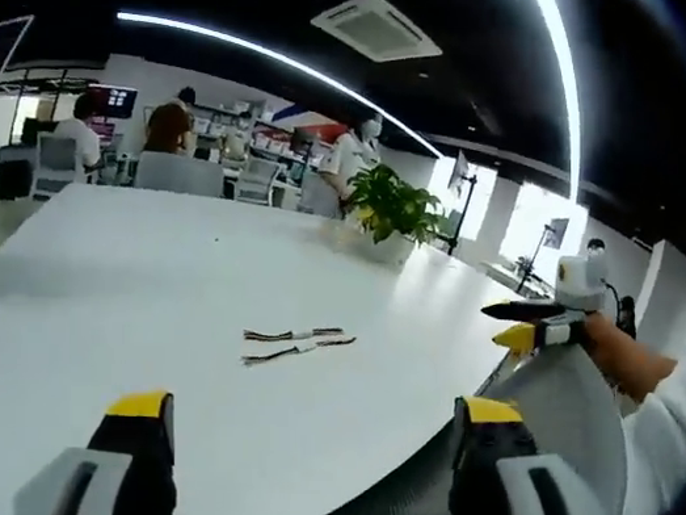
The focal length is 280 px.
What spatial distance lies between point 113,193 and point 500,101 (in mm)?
4260

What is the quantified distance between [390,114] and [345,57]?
2023mm

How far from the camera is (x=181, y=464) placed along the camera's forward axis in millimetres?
136

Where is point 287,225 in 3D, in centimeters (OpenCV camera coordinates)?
(-21.3, -12.6, 105.8)

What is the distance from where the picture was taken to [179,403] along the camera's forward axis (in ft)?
0.619

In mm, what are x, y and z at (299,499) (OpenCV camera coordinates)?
(-28, 182, 148)

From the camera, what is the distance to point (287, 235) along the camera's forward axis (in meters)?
0.898

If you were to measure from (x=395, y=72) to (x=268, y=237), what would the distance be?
3.900 meters

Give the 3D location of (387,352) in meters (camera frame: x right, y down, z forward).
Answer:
(0.071, 0.146, 0.409)

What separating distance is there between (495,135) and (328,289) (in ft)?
16.652

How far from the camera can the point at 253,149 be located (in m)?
5.320

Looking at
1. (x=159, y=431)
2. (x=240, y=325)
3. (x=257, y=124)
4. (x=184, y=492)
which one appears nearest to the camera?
(x=159, y=431)

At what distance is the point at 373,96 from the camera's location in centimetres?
459.3

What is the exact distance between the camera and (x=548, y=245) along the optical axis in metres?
2.567

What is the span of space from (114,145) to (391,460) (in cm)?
409.0

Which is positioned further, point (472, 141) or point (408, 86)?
point (472, 141)

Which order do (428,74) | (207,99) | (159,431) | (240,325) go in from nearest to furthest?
(159,431)
(240,325)
(428,74)
(207,99)

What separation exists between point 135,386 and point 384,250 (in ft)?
2.751

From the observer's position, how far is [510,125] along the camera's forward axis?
136.39 inches

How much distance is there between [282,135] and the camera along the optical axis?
582.6 cm

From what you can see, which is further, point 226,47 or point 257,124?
point 257,124

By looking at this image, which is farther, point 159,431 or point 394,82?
point 394,82

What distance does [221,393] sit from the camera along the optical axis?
22.3 cm
